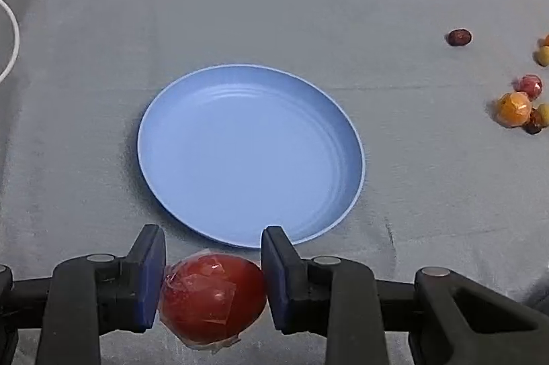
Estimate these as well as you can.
I'm about to grab the blue plate. How wide is it? -> 0.200 metres.
Which is nearer in depth, the blue plate or the red fruit at (x=214, y=296)? -> The red fruit.
If you measured straight from the red fruit at (x=214, y=296) to the blue plate at (x=243, y=151) with a ruler, what would you get? -> 0.326 metres.
